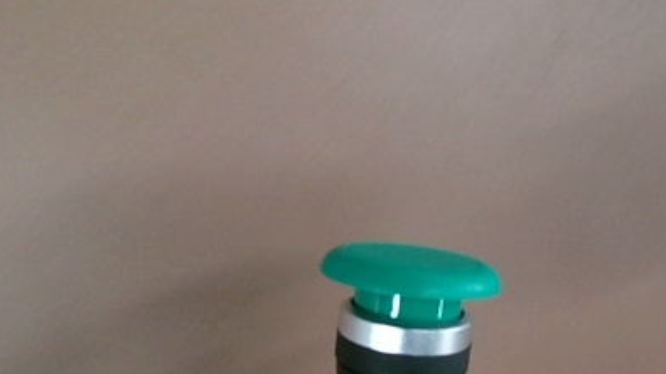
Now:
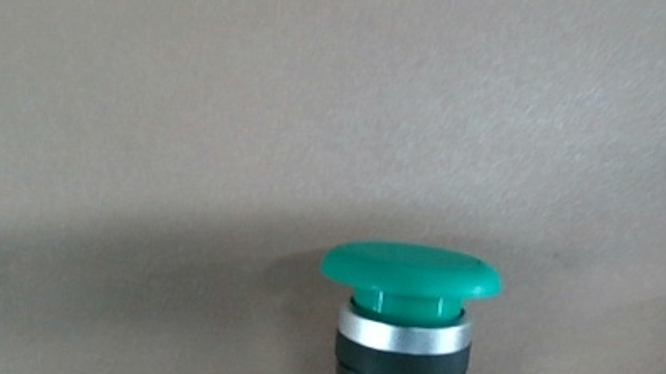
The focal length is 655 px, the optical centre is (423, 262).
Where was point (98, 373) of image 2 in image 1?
[623, 89]
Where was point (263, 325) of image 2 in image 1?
out of view
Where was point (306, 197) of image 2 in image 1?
out of view
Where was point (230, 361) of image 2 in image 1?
out of view
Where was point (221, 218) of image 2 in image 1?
out of view
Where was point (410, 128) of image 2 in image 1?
out of view
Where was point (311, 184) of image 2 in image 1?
out of view
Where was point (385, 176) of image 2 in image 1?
out of view
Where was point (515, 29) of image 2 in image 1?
out of view
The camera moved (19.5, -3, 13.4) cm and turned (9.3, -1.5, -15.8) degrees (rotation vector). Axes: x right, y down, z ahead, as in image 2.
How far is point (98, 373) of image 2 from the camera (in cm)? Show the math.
In image 1: (623, 89)
Lens distortion: small
Corrected for the turn = (623, 89) rotated by (-9.3, 1.5, 15.8) degrees = (662, 258)
Parallax in x = 662 - 98 = 564 px
Pixels from centre = 662 - 423 = 239 px
Depth = (focal length * move right - pixels from centre * move ahead) / parallax = (655 * 19.5 - 239 * 13.4) / 564 = (12772.5 - 3202.6) / 564 = 9569.9 / 564 = 17.0 cm
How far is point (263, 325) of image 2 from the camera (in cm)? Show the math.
In image 1: out of view, so can't triangulate
Estimated depth: about 17.0 cm
